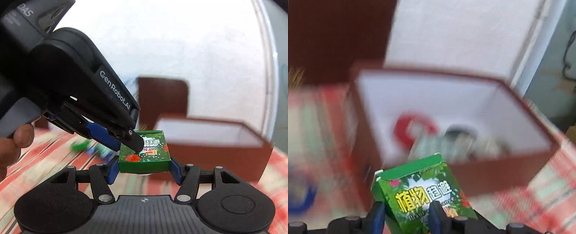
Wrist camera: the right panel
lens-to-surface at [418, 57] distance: 59.5 cm
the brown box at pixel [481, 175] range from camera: 30.2 cm
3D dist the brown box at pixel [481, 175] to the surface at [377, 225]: 21.8 cm
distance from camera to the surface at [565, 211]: 38.6 cm
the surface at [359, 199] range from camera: 29.3 cm
